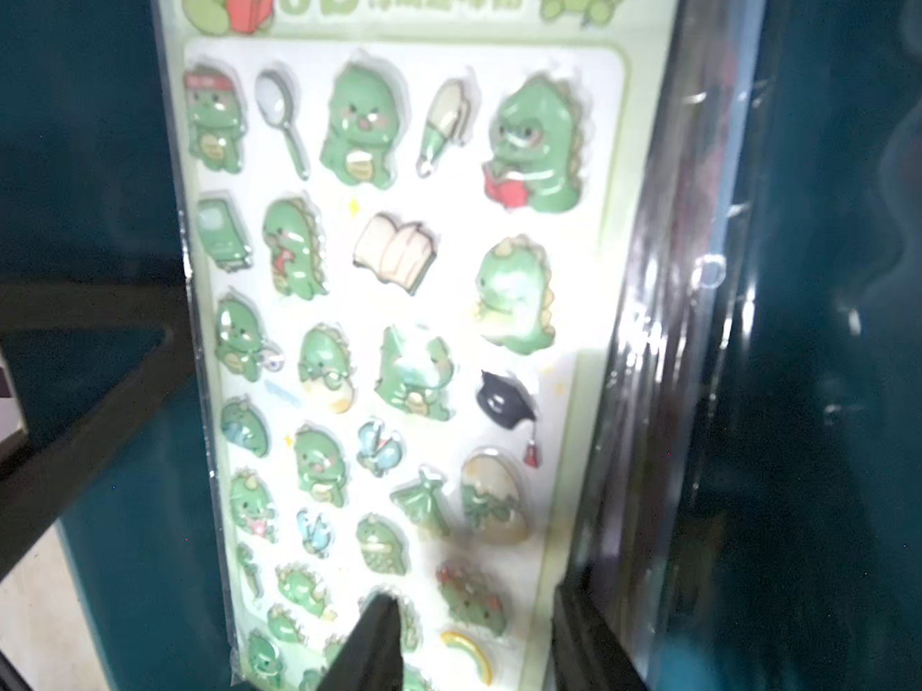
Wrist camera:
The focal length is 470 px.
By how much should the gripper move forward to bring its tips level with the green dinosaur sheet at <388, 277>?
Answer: Around 1.3in.
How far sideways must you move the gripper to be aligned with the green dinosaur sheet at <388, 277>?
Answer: Left by 0.8in.
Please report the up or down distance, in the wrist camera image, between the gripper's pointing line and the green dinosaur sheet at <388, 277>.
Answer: Up by 2.3in.
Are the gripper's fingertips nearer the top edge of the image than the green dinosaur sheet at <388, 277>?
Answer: No.
